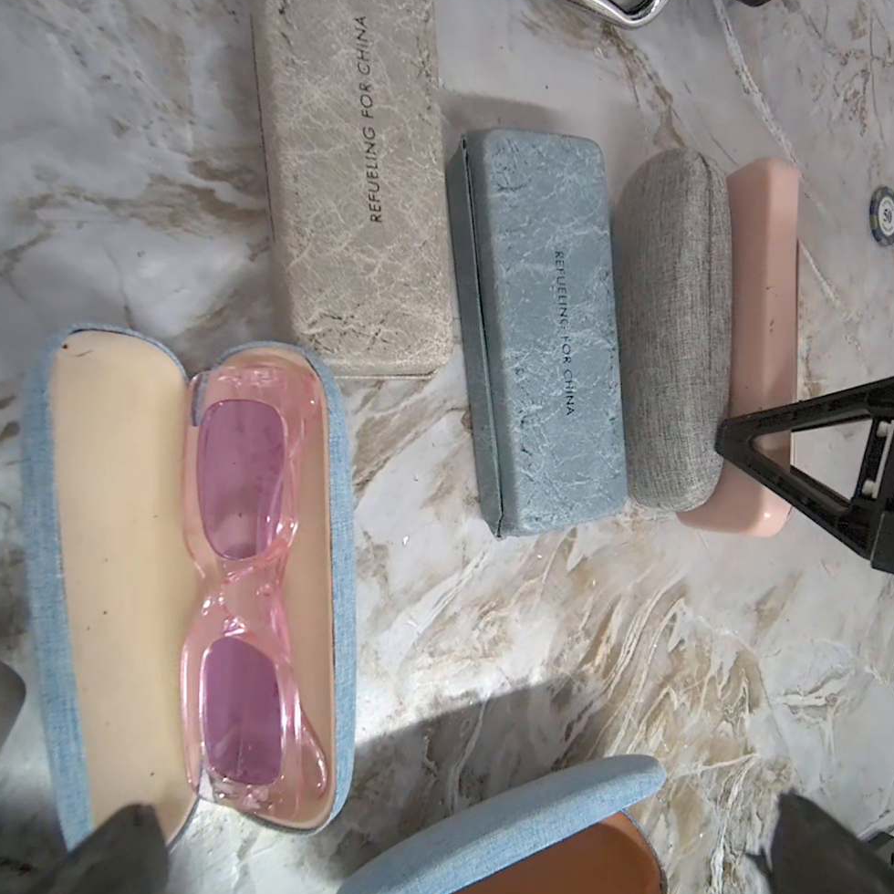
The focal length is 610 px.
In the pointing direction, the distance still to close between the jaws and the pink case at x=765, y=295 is 23.7 cm.
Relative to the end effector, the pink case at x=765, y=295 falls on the right.
